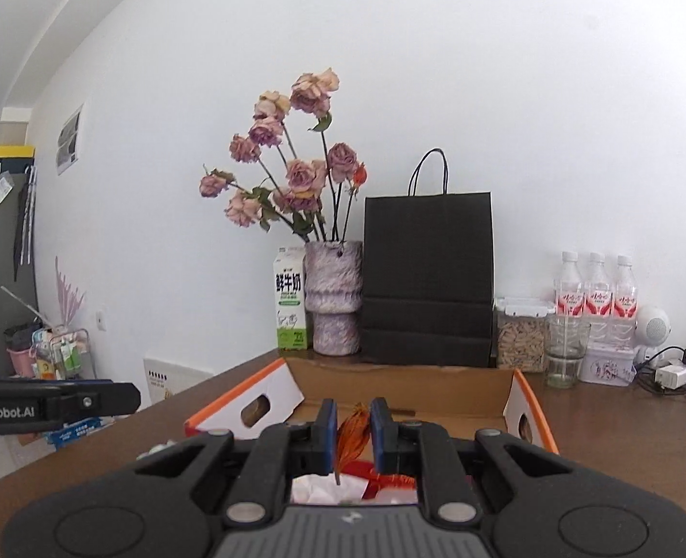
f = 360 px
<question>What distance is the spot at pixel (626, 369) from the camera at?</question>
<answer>0.465 meters.</answer>
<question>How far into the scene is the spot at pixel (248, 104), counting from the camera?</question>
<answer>0.946 meters.</answer>
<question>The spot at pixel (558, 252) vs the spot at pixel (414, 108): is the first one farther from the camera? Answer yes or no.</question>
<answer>No.</answer>
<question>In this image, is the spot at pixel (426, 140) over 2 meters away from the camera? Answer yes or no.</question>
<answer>No.</answer>
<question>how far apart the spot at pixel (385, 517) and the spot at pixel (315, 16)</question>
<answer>1.126 meters.</answer>
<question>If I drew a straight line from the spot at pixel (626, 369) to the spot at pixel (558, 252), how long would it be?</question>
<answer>0.274 meters.</answer>
